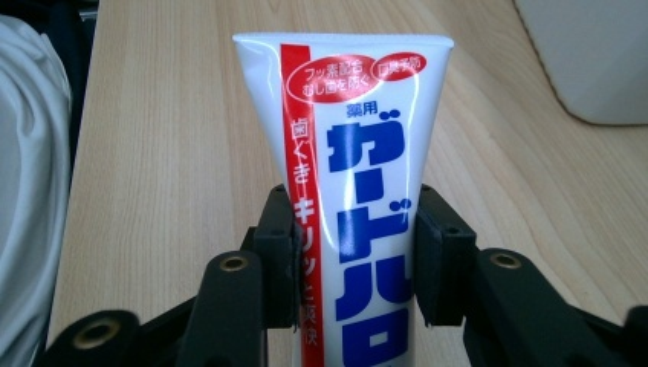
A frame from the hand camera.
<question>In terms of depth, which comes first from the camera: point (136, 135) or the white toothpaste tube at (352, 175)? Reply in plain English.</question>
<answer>The white toothpaste tube at (352, 175) is nearer the lens.</answer>
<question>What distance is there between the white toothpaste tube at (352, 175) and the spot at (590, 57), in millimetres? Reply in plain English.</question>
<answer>About 189 mm apart.</answer>
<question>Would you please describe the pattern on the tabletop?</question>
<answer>The tabletop has a light wood-grain pattern.</answer>
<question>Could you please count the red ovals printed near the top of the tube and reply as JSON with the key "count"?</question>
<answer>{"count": 2}</answer>
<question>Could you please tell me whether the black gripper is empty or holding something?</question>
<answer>The black gripper is holding something between its jaws.</answer>
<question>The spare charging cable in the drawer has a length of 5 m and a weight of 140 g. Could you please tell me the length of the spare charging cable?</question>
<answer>The spare charging cable is 5 m long.</answer>
